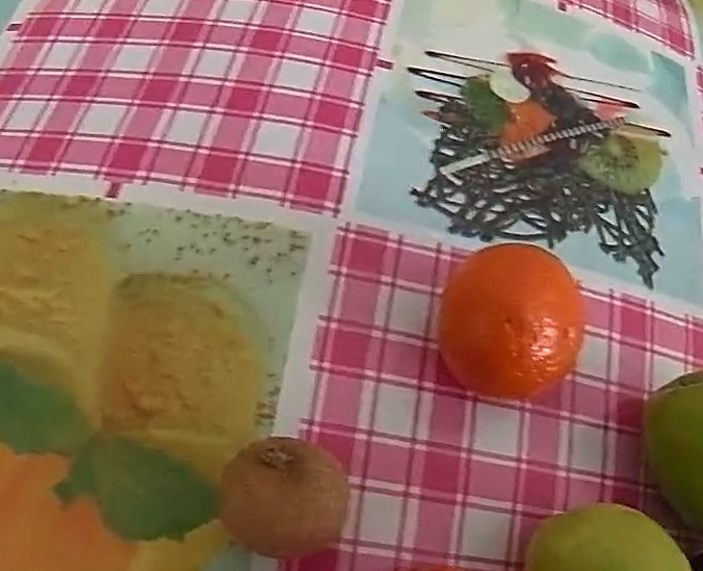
depth to the point at (168, 59) ... 7.4 inches
the point at (367, 50) z distance from camera ... 7.9 inches
sensor-to-point at (543, 530) distance ... 4.9 inches
measured depth of the point at (288, 423) ... 5.7 inches
depth gap the point at (497, 50) vs the point at (126, 435) ... 2.8 inches
the point at (49, 135) observed depth ... 6.8 inches
